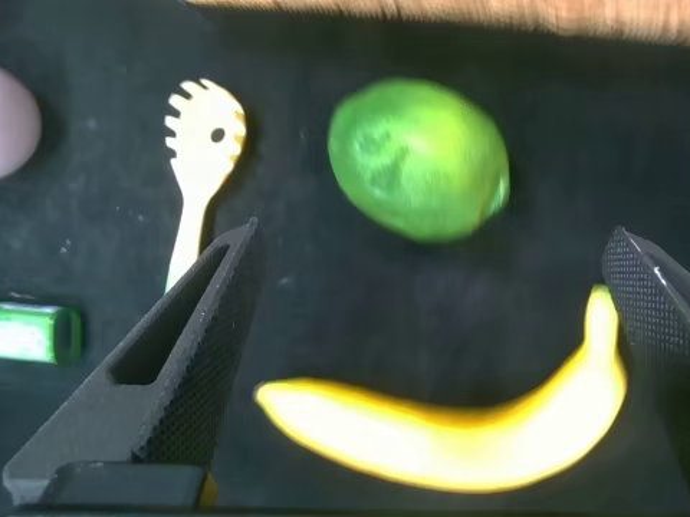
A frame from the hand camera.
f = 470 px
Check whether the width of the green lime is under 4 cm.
no

